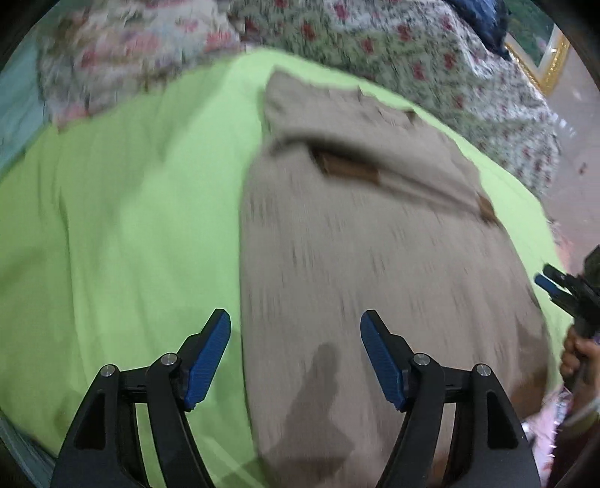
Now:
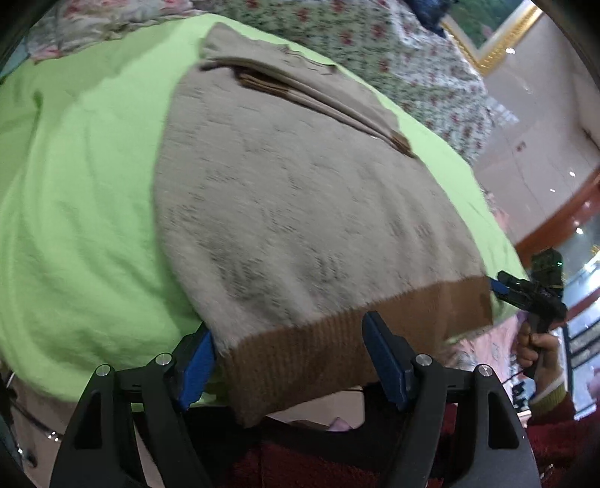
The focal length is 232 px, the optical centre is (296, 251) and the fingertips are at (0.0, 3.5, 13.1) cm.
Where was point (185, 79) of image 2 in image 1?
[252, 175]
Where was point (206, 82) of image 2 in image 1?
[279, 181]
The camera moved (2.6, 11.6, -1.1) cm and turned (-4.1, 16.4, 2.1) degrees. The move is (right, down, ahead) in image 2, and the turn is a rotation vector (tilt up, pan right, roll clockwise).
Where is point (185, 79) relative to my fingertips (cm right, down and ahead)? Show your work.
Match in image 1: (252, 175)
Lens distortion: too large to triangulate
Depth by eye ~ 18.5 cm
Right of the camera ~ -12.7 cm
Down from the camera ~ -19.5 cm
Offset = (right, down, depth) - fingertips = (-12.7, -19.5, 18.5) - (0.0, 3.5, 13.1) = (-12.7, -23.0, 5.4) cm
Between the fingers? no
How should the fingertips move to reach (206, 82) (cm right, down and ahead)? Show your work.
Match in image 1: (279, 181)
Lens distortion: too large to triangulate
Depth by eye ~ 19.2 cm
Right of the camera ~ -10.0 cm
Down from the camera ~ -18.8 cm
Offset = (right, down, depth) - fingertips = (-10.0, -18.8, 19.2) - (0.0, 3.5, 13.1) = (-10.0, -22.3, 6.1) cm
Between the fingers? no
